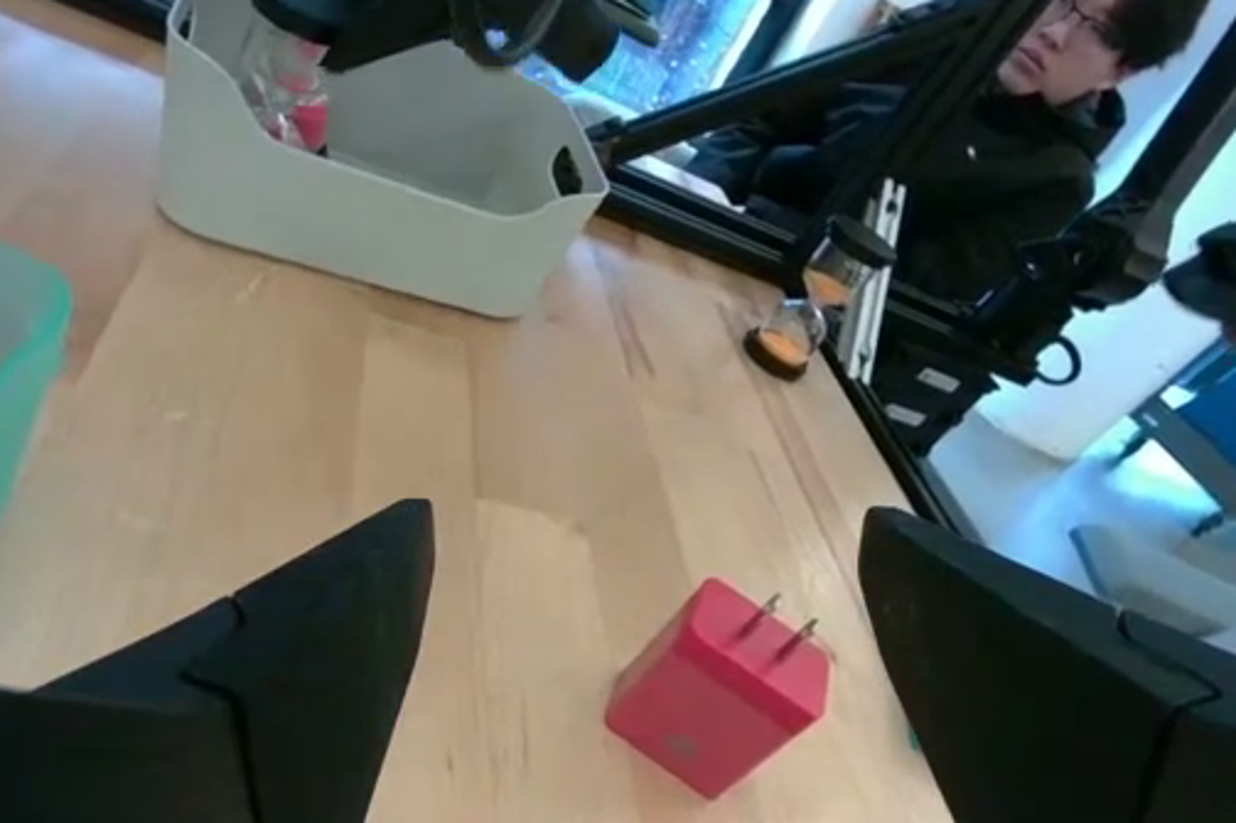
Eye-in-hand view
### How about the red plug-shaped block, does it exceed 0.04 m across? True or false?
True

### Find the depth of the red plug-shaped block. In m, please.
Approx. 0.233 m

